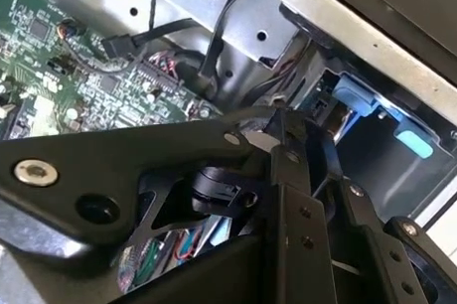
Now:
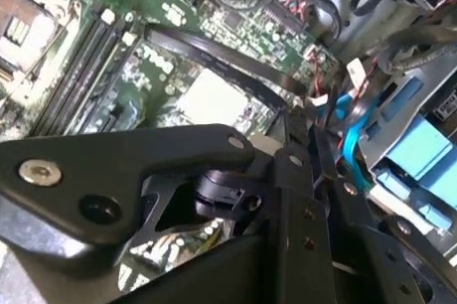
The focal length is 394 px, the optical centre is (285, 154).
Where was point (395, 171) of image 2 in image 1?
hidden
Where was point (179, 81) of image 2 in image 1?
hidden
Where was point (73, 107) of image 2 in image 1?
out of view
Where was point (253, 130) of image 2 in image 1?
hidden
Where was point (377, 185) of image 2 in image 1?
hidden
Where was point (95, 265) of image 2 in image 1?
on the gripper
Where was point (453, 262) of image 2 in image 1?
out of view
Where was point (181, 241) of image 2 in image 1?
hidden
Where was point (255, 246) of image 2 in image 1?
on the gripper
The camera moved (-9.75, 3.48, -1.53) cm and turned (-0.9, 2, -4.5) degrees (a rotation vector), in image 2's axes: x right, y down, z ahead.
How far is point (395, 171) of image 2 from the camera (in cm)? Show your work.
Same point in image 1: hidden, so can't triangulate
Depth by eye: about 20.7 cm
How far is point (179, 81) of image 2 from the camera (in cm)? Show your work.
Same point in image 1: hidden, so can't triangulate
Depth by eye: about 32.2 cm
